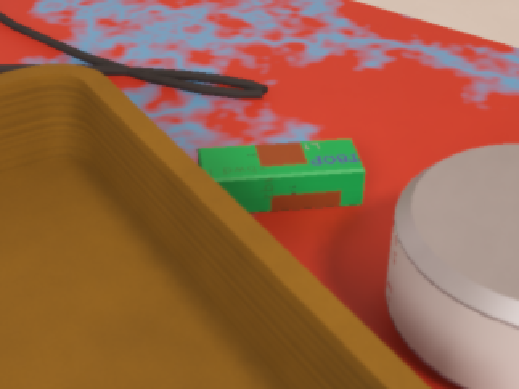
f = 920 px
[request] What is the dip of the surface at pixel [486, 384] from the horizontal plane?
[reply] 90°
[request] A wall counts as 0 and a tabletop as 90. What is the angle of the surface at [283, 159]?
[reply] 90°
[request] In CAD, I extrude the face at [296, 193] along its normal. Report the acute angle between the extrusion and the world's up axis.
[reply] 90°
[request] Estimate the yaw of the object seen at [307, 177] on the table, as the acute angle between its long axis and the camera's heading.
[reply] 81°
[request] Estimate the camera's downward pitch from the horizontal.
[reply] 35°
